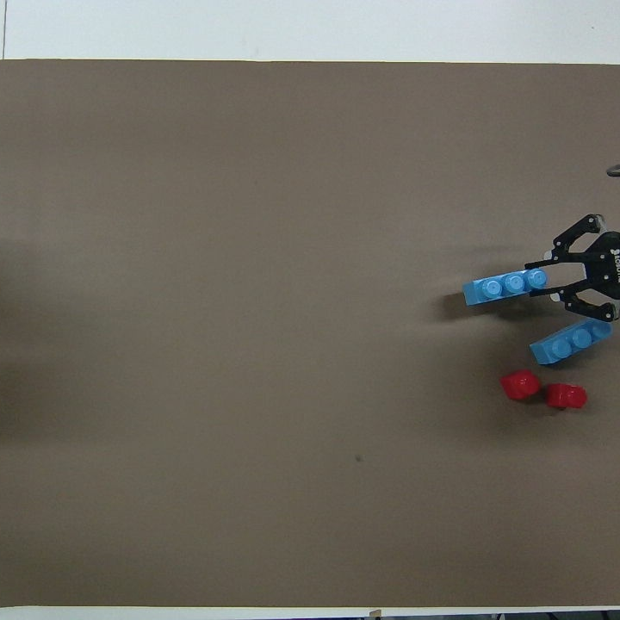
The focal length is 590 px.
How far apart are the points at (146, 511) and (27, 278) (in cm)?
37.5
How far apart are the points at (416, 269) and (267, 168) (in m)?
0.27
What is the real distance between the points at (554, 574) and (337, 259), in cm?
53.2
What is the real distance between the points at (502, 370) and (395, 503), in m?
0.24
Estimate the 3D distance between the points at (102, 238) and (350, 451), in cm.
47.7
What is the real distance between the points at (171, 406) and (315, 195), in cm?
37.6
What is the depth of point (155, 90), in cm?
89.2
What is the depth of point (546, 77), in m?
0.90
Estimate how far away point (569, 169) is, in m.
0.88
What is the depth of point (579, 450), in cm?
84.0
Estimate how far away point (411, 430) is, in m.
0.84
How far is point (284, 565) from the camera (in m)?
0.82
